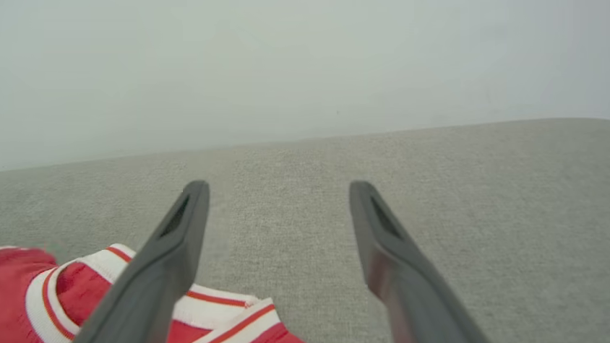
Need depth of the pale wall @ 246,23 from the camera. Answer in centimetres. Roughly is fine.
About 52 centimetres.

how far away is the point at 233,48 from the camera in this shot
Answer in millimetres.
It's roughly 536 millimetres from the lens.

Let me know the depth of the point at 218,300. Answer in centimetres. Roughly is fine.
The depth is 21 centimetres.

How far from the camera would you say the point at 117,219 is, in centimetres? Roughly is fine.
It's 31 centimetres away.

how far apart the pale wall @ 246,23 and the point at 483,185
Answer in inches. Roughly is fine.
~15 inches

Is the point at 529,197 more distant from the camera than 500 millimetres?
no

